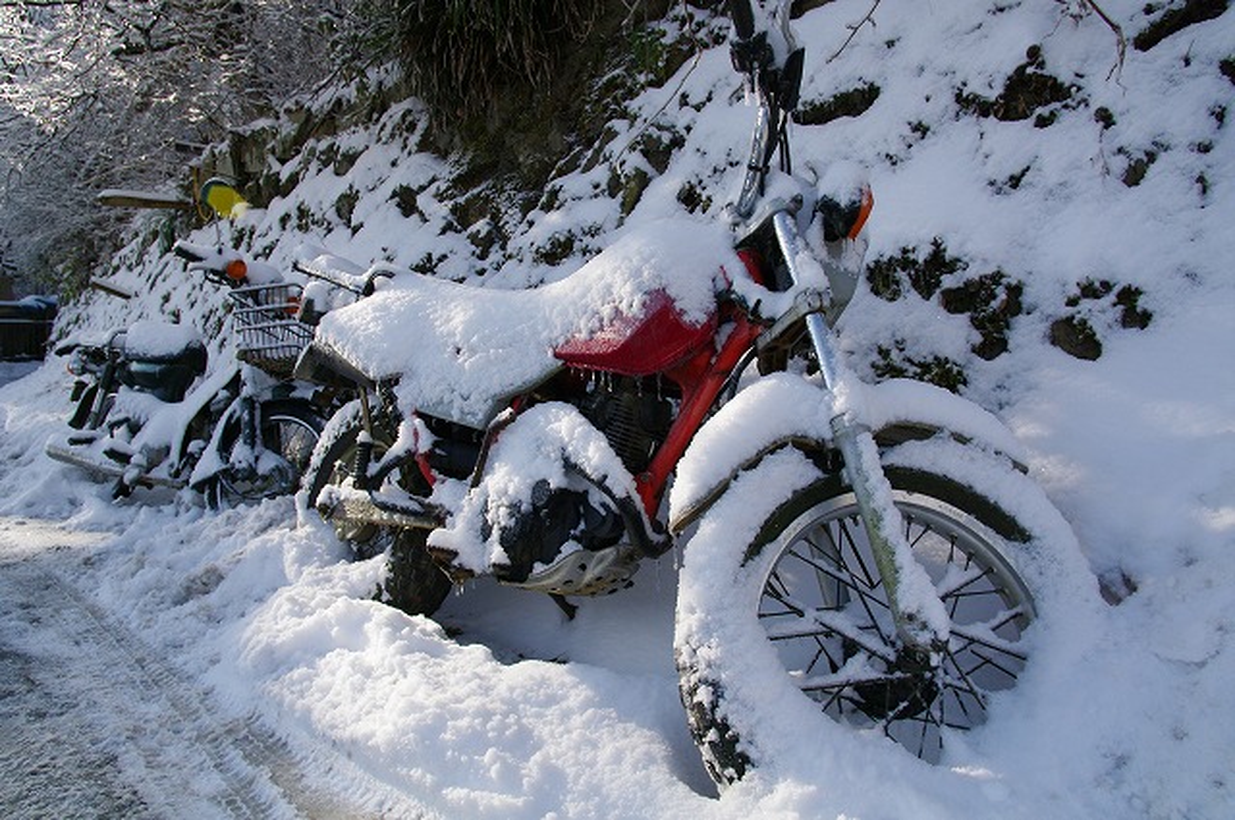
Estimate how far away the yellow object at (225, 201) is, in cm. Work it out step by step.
Endpoints: (205, 181), (240, 216)
Real span ≈ 25.8 cm
Apparent span = √((240 − 205)² + (216 − 181)²) = 49 px
Focal length ≈ 820 px
Distance = focal length × real span / apparent span = 820 × 25.8 / 49 = 431.8 cm
